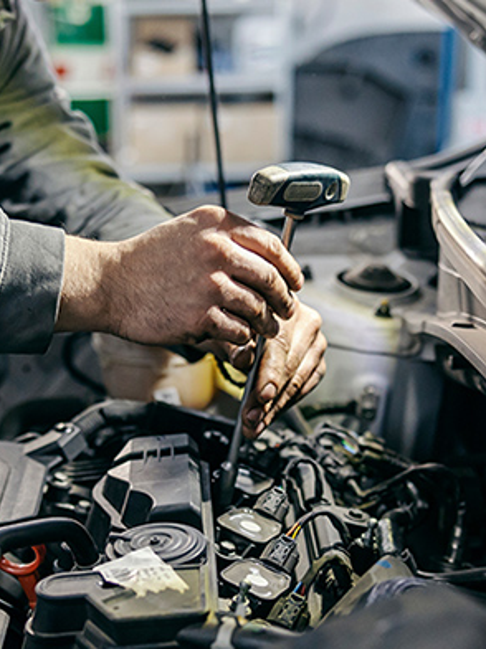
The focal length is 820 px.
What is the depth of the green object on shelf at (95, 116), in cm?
499.6
